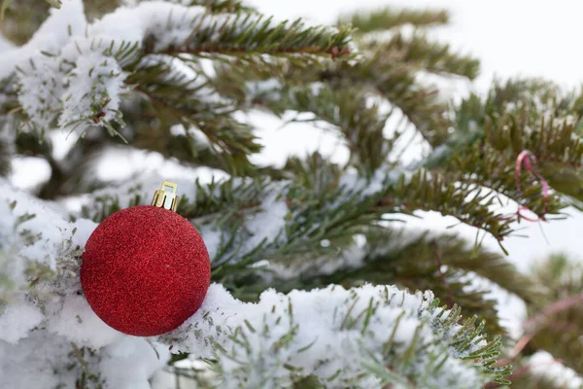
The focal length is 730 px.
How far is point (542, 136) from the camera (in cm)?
44.8
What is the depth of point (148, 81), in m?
0.44
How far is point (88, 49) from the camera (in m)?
0.41
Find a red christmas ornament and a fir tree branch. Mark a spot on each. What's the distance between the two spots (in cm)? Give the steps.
Red christmas ornament: pixel (145, 267), depth ≈ 34.1 cm
Fir tree branch: pixel (345, 317), depth ≈ 30.8 cm
Gap in the image plane ≈ 9.3 cm
Depth gap = 34.1 − 30.8 = 3.3 cm
Straight-line distance = √(gap in the image plane² + depth gap²) = √(9.3² + 3.3²) = 9.9 cm
